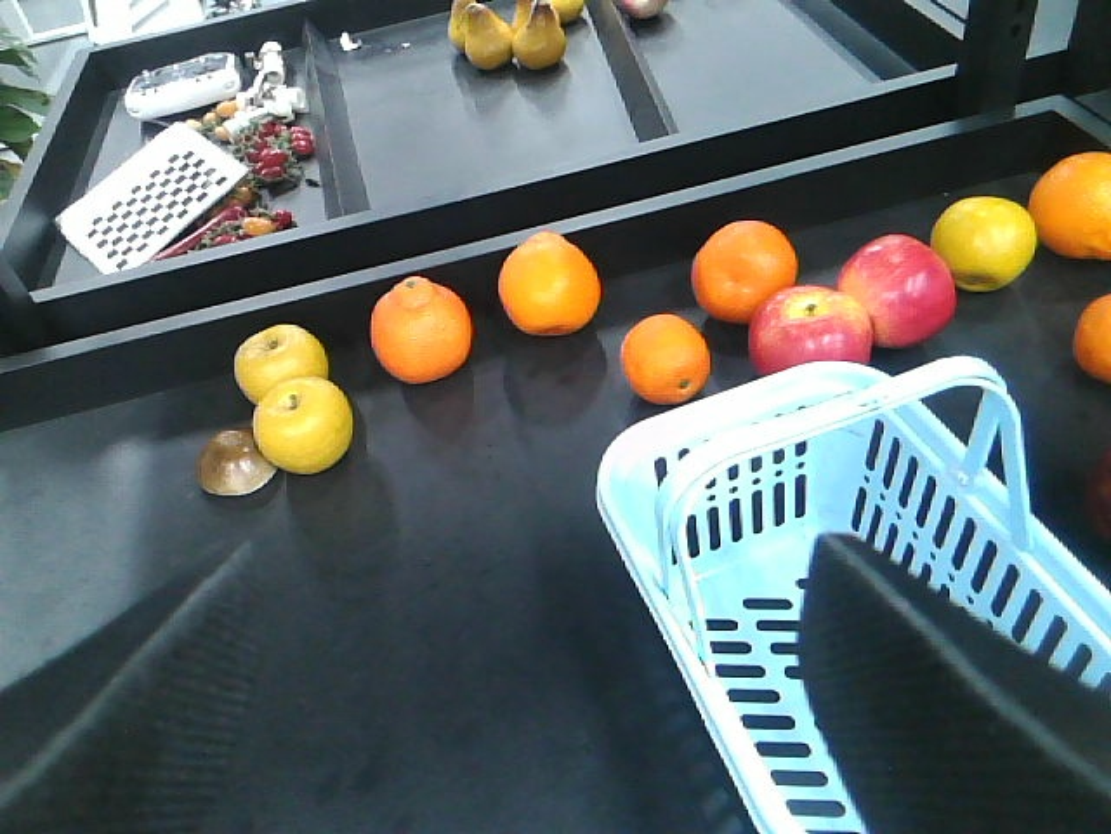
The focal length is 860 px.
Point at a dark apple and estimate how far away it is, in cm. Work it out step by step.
Location: (808, 322)
Opposite edges: (748, 333), (869, 319)
Span in pixels = √((869 - 748)² + (333 - 319)²) = 122 px
Physical span ≈ 9.0 cm
Depth = focal length · physical span / span in pixels = 860 · 9.0 / 122 = 63.4 cm
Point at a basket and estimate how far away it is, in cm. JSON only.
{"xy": [696, 490], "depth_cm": 38.1}
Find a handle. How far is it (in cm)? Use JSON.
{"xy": [959, 372], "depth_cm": 38.8}
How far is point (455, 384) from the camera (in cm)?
79.1
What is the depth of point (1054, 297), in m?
0.749
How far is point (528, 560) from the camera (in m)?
0.641
